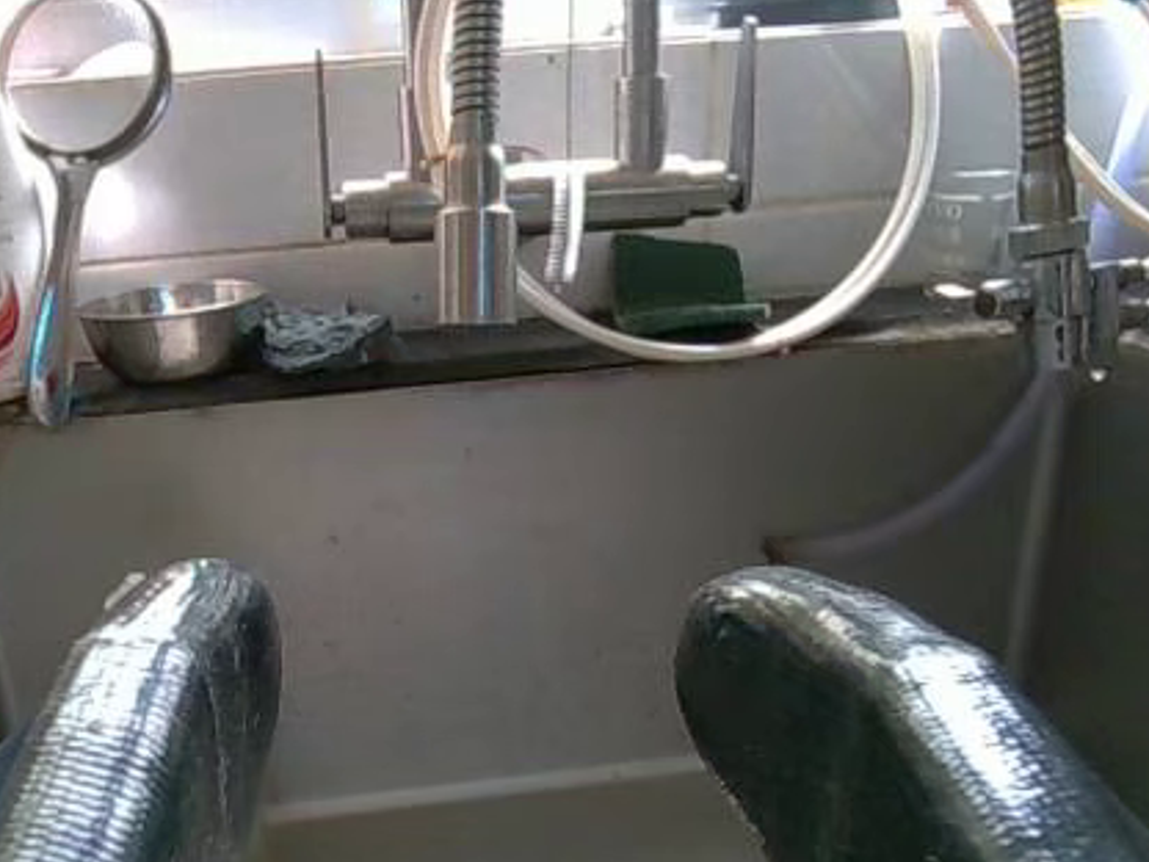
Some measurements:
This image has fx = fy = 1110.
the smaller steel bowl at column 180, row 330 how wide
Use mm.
68 millimetres
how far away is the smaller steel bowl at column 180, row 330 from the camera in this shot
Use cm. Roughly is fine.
47 centimetres
